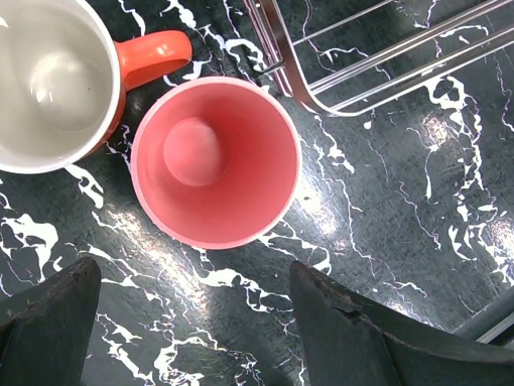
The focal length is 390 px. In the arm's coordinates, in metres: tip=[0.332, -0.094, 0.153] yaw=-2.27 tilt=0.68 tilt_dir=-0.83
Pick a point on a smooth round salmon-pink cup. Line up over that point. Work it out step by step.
Smooth round salmon-pink cup: pixel (216, 155)
Spot straight below the gripper: (188, 243)
Error right in the picture ≈ 0.027 m
Error up in the picture ≈ 0.038 m
Picture right, in the arm's axes = (cos(yaw), sin(yaw)) = (cos(-2.27), sin(-2.27)) = (-0.644, -0.765)
Picture up, in the arm's axes = (-sin(yaw), cos(yaw)) = (0.765, -0.644)
Move = error right × picture right + error up × picture up = 0.027 × (-0.644, -0.765) + 0.038 × (0.765, -0.644) = (0.012, -0.045) m
New position = tip + move = (0.332, -0.094) + (0.012, -0.045) = (0.344, -0.139) m
Distance to move = √(0.012² + (-0.045)²) = 0.047 m
Lined up already (within 0.02 m)? 0.047 ≥ 0.02, so no
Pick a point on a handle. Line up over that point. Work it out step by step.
Handle: pixel (151, 56)
Spot straight below the gripper: (188, 243)
Error right in the picture ≈ -0.016 m
Error up in the picture ≈ 0.086 m
Picture right, in the arm's axes = (cos(yaw), sin(yaw)) = (cos(-2.27), sin(-2.27)) = (-0.644, -0.765)
Picture up, in the arm's axes = (-sin(yaw), cos(yaw)) = (0.765, -0.644)
Move = error right × picture right + error up × picture up = -0.016 × (-0.644, -0.765) + 0.086 × (0.765, -0.644) = (0.076, -0.043) m
New position = tip + move = (0.332, -0.094) + (0.076, -0.043) = (0.408, -0.137) m
Distance to move = √(0.076² + (-0.043)²) = 0.087 m
Lined up already (within 0.02 m)? 0.087 ≥ 0.02, so no
